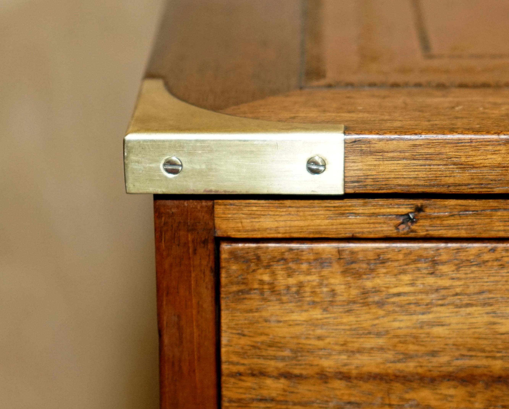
The Euclidean distance from the polished brass plate seen at (225, 152) to pixel (399, 143) measures 57 mm.
The camera sees the polished brass plate seen at (225, 152) at a depth of 301 mm.
The distance from the camera to pixel (364, 296) is 319 mm.
Measured from the camera, pixel (265, 152) is 301 mm away.
The real-world distance between pixel (364, 296) and pixel (265, 152) is approximately 62 mm.
The scene depth at pixel (239, 257) is 318 mm.
The scene depth at pixel (399, 143) is 297 mm.
